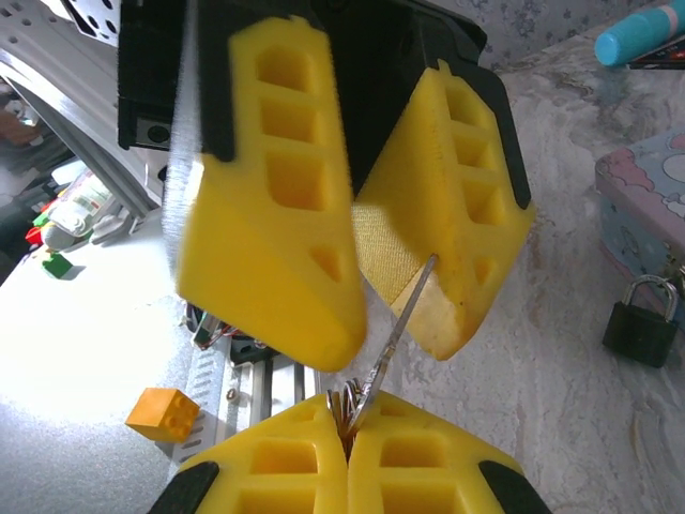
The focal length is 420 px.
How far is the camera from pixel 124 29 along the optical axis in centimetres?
10.1

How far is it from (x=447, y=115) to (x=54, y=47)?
0.353 metres

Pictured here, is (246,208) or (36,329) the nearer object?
(246,208)

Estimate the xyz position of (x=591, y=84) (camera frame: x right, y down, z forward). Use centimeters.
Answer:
(28.1, -19.7, 47.1)

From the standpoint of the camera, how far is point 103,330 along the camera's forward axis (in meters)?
0.507

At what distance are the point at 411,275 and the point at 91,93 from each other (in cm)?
33.2

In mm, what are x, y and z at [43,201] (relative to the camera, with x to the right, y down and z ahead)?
(-769, -142, 1058)

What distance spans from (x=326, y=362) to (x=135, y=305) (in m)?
0.516

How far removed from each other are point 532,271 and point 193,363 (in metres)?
0.316

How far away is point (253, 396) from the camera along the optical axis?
34.4cm

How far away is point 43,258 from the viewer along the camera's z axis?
2.417 feet

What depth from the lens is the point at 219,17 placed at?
7.4 centimetres

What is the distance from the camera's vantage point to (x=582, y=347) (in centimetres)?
26.7

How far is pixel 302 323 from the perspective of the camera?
6.9 centimetres

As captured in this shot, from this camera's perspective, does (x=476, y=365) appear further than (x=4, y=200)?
No

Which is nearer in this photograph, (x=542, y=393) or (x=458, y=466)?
(x=458, y=466)

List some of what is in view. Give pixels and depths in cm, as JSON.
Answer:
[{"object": "key", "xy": [407, 305], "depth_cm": 9.0}, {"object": "padlock", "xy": [642, 327], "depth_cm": 23.7}]

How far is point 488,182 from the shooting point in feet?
0.303
